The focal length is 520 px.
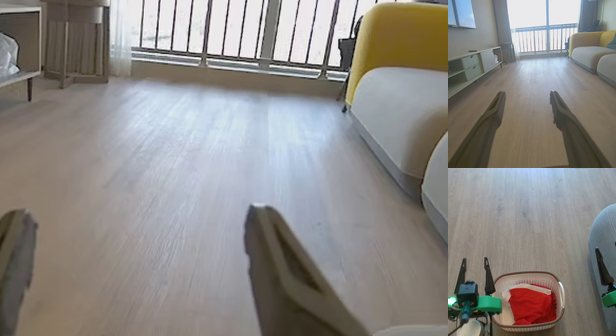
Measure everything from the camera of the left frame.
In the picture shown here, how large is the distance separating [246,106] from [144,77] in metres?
0.833

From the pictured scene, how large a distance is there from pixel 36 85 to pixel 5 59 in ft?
2.261

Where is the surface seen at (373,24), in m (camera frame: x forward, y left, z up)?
(2.582, -0.696, 0.679)

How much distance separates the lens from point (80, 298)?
42.05 inches

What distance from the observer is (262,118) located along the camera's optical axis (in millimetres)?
2685

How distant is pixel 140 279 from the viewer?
3.851 feet

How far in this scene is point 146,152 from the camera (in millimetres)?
2008

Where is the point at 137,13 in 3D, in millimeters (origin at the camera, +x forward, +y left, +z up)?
(3516, 594, 1067)

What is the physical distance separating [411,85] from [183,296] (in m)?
1.288

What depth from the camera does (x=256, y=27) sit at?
11.537 feet

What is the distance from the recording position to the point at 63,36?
9.928ft

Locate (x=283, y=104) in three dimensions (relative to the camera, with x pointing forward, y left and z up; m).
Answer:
(3.084, -0.334, 0.368)

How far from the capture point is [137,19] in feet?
11.614

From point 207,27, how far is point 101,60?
0.790 m

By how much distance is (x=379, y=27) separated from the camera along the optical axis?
2.567 metres

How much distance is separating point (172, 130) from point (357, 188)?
84.4 cm

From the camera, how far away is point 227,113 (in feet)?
8.894

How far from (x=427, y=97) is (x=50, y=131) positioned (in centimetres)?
140.6
